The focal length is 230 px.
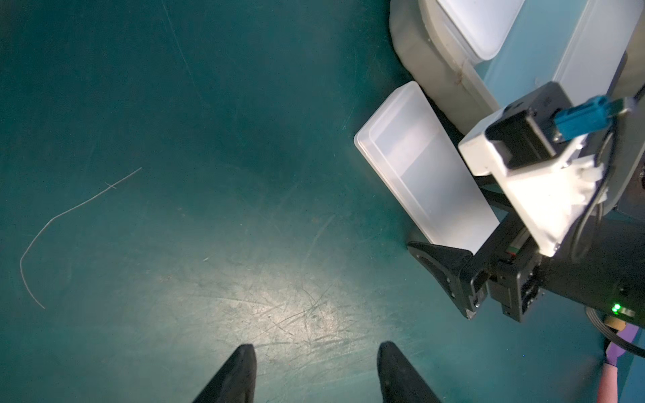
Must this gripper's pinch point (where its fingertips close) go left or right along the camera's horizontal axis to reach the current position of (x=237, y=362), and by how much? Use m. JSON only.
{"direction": "left", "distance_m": 0.029}

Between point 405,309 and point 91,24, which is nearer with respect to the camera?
point 91,24

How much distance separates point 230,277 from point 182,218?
0.057 meters

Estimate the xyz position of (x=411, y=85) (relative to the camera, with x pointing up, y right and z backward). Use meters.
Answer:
(0.102, 0.082, -0.200)

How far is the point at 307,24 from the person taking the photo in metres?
0.180

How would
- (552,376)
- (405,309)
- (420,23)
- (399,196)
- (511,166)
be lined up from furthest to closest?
(552,376)
(405,309)
(399,196)
(420,23)
(511,166)

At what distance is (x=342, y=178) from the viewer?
206 mm

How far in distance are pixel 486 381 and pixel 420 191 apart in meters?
0.298

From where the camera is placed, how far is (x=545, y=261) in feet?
0.502

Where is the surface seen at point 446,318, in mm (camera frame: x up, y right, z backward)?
(-124, 153, -272)

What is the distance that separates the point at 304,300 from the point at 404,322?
12.5 cm

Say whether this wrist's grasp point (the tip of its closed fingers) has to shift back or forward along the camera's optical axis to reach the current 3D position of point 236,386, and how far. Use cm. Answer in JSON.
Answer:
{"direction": "back", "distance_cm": 2.4}

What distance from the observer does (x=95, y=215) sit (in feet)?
0.495

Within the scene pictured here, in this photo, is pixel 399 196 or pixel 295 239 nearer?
pixel 295 239

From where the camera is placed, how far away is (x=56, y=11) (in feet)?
0.436

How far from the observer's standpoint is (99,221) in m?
0.152

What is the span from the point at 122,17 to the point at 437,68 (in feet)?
0.725

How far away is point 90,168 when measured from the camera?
0.147 metres

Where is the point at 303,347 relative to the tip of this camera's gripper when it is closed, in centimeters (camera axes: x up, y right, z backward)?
(-7.4, -1.6, -12.1)

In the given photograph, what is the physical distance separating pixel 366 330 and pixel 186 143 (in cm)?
23.1

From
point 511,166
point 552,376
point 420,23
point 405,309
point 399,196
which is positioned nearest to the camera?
point 511,166

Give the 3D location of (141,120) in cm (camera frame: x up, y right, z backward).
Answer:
(5.6, -12.0, -15.3)

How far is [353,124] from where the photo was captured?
203 millimetres

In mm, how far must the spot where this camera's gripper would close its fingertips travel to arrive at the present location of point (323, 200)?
122

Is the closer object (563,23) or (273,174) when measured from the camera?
(273,174)

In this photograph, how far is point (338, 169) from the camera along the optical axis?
0.204 metres

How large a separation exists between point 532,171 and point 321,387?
9.63 inches
